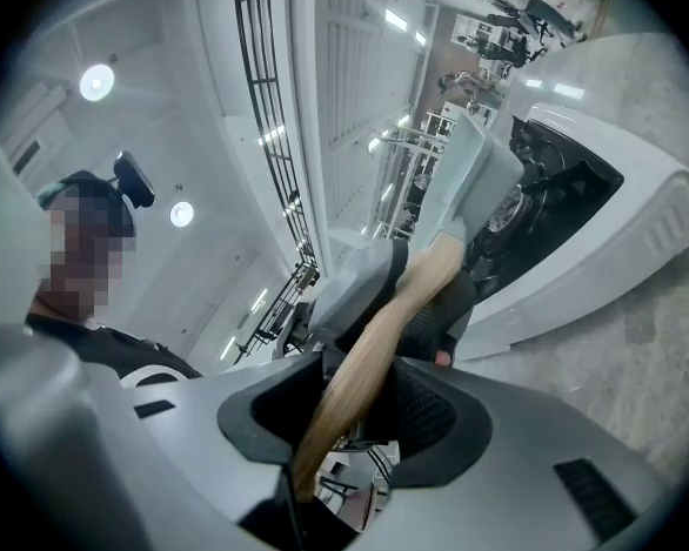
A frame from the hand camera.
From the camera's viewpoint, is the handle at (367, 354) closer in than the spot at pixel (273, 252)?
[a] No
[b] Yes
b
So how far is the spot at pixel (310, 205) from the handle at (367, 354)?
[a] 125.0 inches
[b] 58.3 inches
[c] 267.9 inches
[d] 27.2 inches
a
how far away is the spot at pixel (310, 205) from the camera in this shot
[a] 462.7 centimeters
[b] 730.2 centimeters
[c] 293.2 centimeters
c
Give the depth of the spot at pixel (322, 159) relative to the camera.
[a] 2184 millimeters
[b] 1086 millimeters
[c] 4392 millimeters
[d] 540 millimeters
a
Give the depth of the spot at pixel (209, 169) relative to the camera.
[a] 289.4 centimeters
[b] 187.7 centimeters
a
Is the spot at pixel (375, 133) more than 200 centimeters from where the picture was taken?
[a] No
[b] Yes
b
